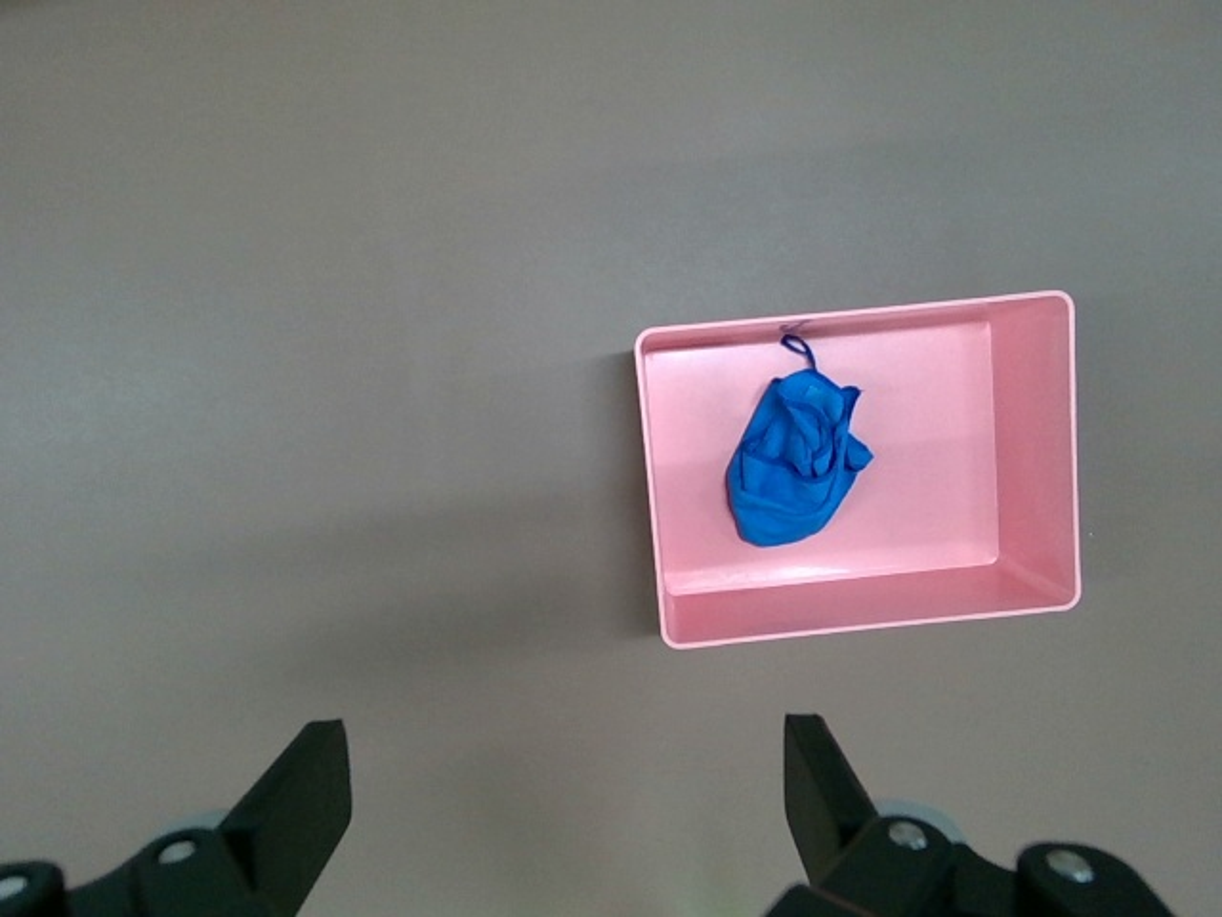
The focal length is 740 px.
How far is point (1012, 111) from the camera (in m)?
0.612
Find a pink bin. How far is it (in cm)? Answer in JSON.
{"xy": [1041, 461], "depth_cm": 58.5}
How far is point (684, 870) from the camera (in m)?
0.691
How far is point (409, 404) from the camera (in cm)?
63.8
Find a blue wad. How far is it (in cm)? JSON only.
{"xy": [793, 465], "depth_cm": 60.4}
